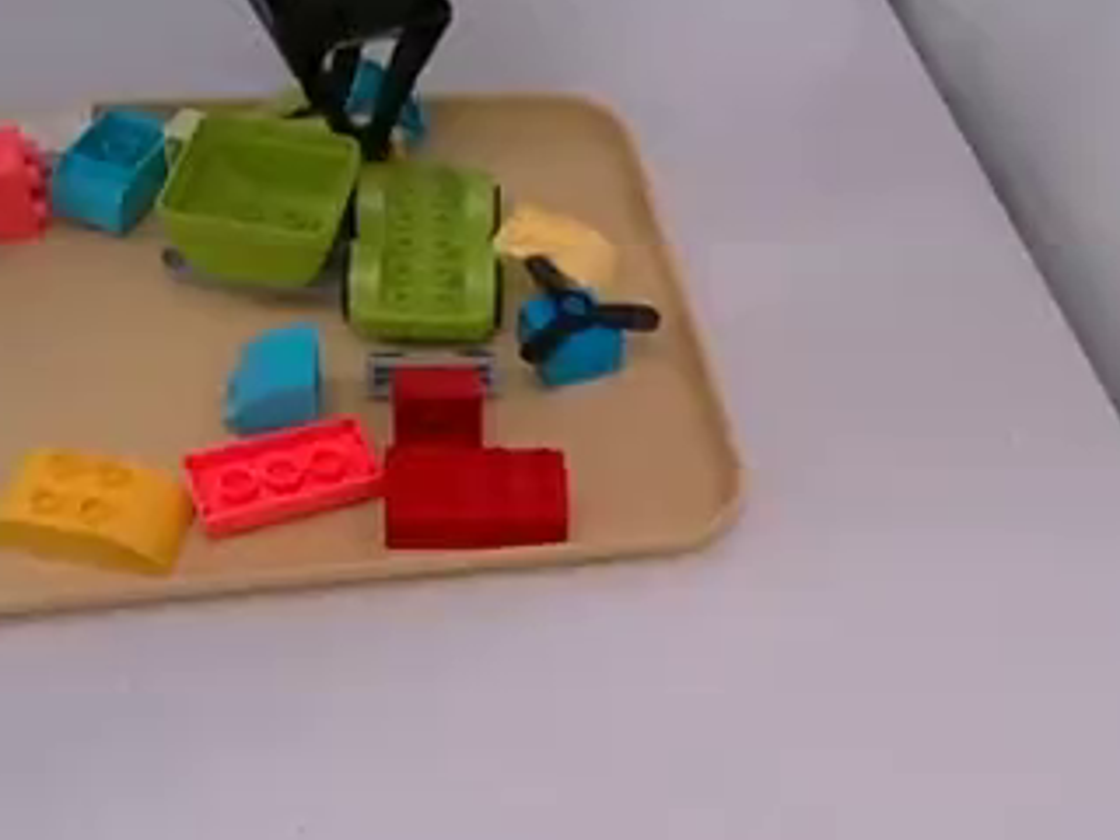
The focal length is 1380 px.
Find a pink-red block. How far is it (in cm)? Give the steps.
Location: (299, 474)
Edges: (192, 499), (372, 454)
Span in the image = sqrt((372 - 192)**2 + (499 - 454)**2) = 186 px
Actual span ~ 6.4 cm
Distance = focal length * actual span / span in the image = 1380 * 6.4 / 186 = 47.5 cm
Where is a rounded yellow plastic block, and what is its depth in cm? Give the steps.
Location: (75, 509)
Edges: (5, 494), (188, 528)
Span in the image = sqrt((188 - 5)**2 + (528 - 494)**2) = 186 px
Actual span ~ 5.9 cm
Distance = focal length * actual span / span in the image = 1380 * 5.9 / 186 = 43.8 cm
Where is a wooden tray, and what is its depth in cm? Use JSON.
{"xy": [57, 337], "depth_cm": 52.2}
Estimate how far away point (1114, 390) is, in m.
0.63
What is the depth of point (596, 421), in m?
0.54
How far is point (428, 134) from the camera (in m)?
0.63
